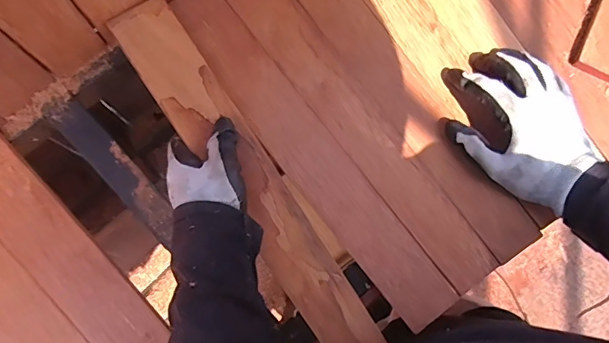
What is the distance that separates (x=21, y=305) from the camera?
0.447 meters

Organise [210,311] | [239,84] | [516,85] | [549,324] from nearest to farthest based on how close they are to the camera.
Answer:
[210,311]
[516,85]
[239,84]
[549,324]

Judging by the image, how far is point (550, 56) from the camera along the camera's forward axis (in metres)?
0.496

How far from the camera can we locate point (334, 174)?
469 mm

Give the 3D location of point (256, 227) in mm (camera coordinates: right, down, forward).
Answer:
(-43, 50, 424)

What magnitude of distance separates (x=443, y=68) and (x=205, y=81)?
9.72 inches

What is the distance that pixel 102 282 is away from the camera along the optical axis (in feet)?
1.483

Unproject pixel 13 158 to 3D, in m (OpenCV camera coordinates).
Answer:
(-0.291, -0.013, 0.477)

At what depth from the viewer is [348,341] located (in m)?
0.434

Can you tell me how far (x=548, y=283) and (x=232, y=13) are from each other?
116.0cm

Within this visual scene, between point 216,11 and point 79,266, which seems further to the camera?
point 216,11

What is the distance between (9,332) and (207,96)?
0.287 metres

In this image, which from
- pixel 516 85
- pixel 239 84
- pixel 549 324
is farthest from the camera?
pixel 549 324

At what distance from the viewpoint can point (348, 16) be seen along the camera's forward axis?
20.06 inches

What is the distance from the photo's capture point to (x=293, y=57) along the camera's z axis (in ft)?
1.636

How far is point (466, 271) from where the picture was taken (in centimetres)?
44.1

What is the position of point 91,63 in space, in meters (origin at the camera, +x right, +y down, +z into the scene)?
(-0.228, -0.116, 0.510)

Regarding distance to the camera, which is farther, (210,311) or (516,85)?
(516,85)

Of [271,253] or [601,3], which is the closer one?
[271,253]

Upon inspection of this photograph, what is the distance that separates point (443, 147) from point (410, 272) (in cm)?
12.9

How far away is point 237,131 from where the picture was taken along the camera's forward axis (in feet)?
1.539

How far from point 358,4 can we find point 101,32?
0.895 ft

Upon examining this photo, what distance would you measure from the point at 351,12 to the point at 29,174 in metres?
0.369
